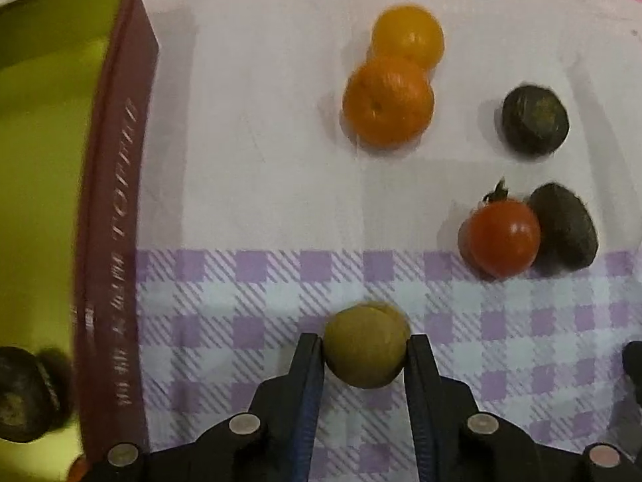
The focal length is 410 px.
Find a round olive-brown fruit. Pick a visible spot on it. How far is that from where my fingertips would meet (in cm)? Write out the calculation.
Where the fingertips would meet: at (363, 349), depth ≈ 13.1 cm
Round olive-brown fruit: at (367, 345), depth ≈ 11.5 cm
Forward = object depth - fingertip depth = 11.5 - 13.1 = -1.6 cm
Right of the fingertips ≈ 0.1 cm
Down from the fingertips ≈ -0.5 cm
Distance = √(forward² + right² + down²) = √((-1.6)² + 0.1² + (-0.5)²) = 1.7 cm
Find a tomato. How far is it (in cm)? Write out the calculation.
Pixel: (500, 237)
Edges: (501, 200), (501, 279)
Apparent size = 279 - 200 = 79 px
Real size ≈ 3.1 cm
Distance from the camera = focal length · real size / apparent size = 410 · 3.1 / 79 = 16.1 cm
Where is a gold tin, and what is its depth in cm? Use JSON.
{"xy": [112, 216], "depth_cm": 12.6}
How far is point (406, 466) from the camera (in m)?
0.146
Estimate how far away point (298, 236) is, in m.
0.162
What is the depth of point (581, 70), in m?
0.204
